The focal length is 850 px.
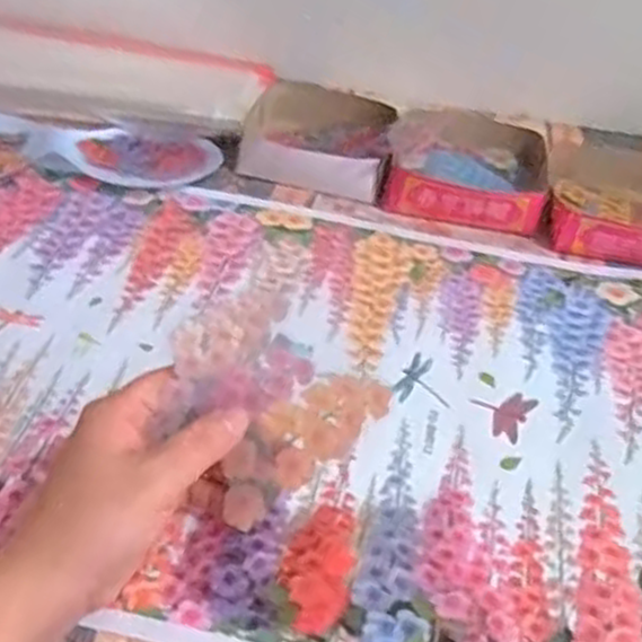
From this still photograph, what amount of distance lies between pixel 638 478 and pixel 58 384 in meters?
0.318

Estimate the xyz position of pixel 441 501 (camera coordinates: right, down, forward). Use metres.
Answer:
(0.061, 0.091, 0.430)

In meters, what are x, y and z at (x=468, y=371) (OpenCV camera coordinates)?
(0.088, 0.030, 0.510)

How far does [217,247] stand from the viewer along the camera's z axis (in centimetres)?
57.8

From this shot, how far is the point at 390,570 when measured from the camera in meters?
0.390

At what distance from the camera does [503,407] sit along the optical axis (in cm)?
48.9

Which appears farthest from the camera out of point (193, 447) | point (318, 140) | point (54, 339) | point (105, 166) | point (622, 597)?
point (318, 140)

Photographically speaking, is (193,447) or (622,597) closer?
(193,447)

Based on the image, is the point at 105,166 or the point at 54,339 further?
the point at 105,166

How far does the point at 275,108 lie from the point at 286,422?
397 millimetres

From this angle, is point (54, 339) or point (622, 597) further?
point (54, 339)

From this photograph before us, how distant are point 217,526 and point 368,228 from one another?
284 mm

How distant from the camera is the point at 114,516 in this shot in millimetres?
342

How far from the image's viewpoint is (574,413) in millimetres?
491

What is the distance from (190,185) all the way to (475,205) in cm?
20.9

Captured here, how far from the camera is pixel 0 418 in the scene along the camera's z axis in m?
0.445

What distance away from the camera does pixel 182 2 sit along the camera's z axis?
2.621 ft

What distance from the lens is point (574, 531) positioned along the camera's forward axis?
16.81 inches

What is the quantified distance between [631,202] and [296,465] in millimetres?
440

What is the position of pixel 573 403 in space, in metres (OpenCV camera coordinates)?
(0.147, 0.048, 0.497)

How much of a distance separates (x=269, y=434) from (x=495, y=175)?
400mm

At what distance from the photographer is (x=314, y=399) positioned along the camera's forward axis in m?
0.378

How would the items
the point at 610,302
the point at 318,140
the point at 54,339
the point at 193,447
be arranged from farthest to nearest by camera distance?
1. the point at 318,140
2. the point at 610,302
3. the point at 54,339
4. the point at 193,447
